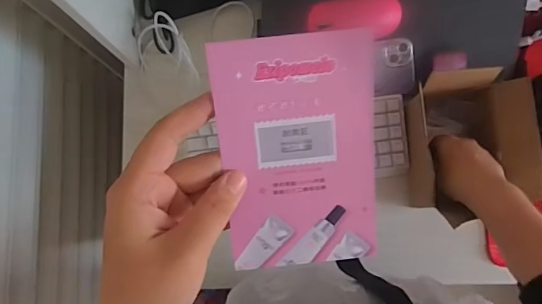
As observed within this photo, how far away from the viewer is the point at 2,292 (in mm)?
608

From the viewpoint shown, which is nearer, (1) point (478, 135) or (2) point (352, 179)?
(2) point (352, 179)

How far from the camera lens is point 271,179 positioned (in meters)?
0.265

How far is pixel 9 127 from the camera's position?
634mm

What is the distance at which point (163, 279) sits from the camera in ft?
0.737

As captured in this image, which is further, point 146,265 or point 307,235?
point 307,235

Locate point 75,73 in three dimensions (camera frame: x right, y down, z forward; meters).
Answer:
(-0.363, -0.147, 0.831)

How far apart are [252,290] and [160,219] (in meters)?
0.245

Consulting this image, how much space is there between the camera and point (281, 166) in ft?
0.864

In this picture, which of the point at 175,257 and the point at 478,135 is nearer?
the point at 175,257

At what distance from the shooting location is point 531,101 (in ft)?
1.714

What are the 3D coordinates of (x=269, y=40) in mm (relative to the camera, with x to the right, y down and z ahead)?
(-1, -59, 236)

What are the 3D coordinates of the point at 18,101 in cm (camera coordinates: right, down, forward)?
(-36.9, -7.4, 65.7)

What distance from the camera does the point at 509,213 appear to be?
43.4cm

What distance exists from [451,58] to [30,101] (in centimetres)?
61.3

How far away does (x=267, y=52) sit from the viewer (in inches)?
9.31

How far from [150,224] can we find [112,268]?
0.030 m

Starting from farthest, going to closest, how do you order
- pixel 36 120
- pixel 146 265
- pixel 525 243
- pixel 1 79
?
pixel 36 120 > pixel 1 79 > pixel 525 243 > pixel 146 265

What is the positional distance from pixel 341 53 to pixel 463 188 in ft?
1.016

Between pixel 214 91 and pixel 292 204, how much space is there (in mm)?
82

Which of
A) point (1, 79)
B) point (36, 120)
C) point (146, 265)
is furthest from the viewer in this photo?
point (36, 120)

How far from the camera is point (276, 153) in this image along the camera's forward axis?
0.855 feet
